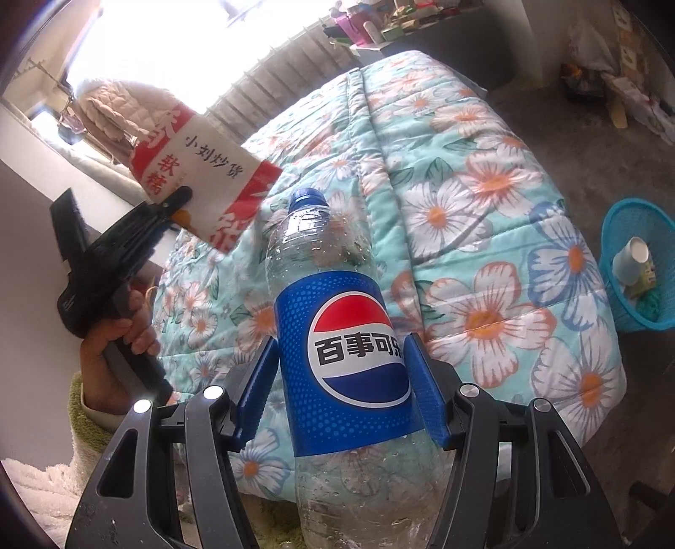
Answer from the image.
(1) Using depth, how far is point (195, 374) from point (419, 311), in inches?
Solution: Roughly 9.8 inches in a straight line.
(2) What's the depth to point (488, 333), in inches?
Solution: Depth: 4.7 inches.
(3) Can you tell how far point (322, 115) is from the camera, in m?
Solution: 0.314 metres, roughly.
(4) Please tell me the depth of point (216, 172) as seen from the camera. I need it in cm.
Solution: It's about 23.1 centimetres away.
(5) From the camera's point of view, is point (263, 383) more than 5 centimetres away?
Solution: Yes
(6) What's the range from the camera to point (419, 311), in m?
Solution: I'd say 0.144 metres.
